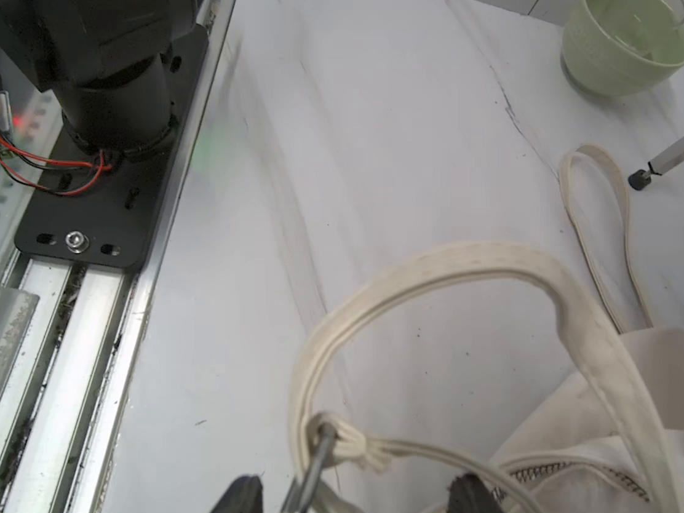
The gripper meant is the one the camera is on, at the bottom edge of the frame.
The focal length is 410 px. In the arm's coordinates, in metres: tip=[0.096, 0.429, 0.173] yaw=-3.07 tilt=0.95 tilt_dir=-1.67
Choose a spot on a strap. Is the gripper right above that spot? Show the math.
Strap: at (592, 151)
Spot straight below the gripper: (289, 488)
Error right in the picture ≈ 0.255 m
Error up in the picture ≈ 0.261 m
Picture right, in the arm's axes = (cos(yaw), sin(yaw)) = (cos(-3.07), sin(-3.07)) = (-0.997, -0.072)
Picture up, in the arm's axes = (-sin(yaw), cos(yaw)) = (0.072, -0.997)
Move = error right · picture right + error up · picture up = 0.255 · (-0.997, -0.072) + 0.261 · (0.072, -0.997) = (-0.235, -0.279) m
New position = tip + move = (0.096, 0.429) + (-0.235, -0.279) = (-0.139, 0.150) m
Distance to move = √((-0.235)² + (-0.279)²) = 0.365 m
Lined up (within 0.02 m)? 0.365 ≥ 0.02, so no
